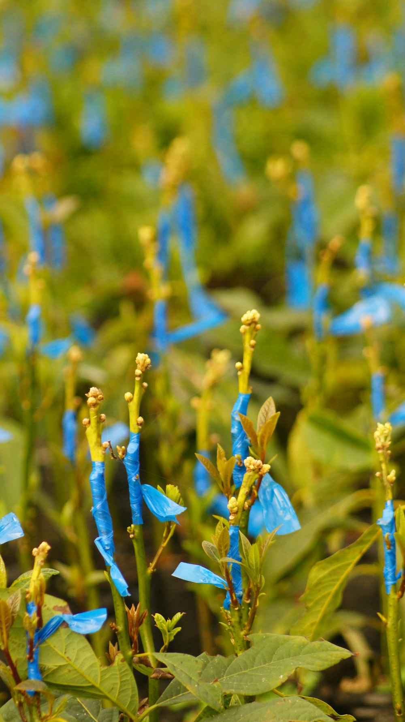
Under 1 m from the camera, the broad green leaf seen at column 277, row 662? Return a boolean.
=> True
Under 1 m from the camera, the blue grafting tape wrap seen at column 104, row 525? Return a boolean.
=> True
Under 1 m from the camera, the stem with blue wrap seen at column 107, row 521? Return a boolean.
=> True
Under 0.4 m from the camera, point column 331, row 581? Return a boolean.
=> False
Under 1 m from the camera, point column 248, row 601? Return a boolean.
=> True
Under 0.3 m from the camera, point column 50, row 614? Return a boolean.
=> False
